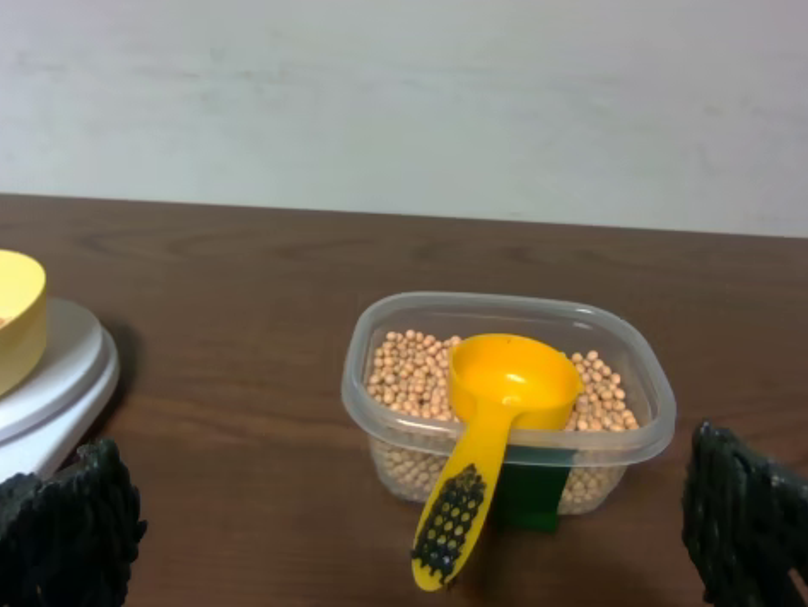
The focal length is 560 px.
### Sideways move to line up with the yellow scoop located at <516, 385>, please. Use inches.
Maybe 2.4 inches right.

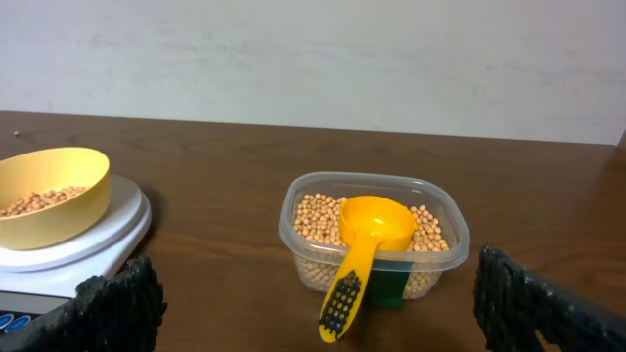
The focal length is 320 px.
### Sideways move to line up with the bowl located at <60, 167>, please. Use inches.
Maybe 10.5 inches left.

